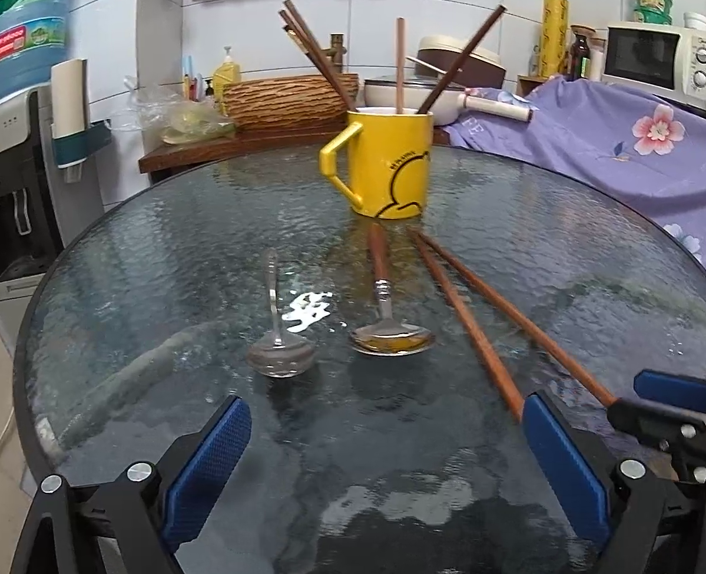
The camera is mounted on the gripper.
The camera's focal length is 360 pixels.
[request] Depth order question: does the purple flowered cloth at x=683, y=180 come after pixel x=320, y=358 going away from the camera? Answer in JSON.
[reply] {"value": true}
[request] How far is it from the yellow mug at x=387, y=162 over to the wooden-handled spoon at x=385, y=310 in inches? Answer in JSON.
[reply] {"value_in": 6.5}
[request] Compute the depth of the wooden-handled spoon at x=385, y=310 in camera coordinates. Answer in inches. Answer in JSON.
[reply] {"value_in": 8.9}
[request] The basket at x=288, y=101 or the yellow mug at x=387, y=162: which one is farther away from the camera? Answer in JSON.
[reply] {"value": "basket"}
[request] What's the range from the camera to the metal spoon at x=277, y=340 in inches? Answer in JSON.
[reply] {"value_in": 8.1}
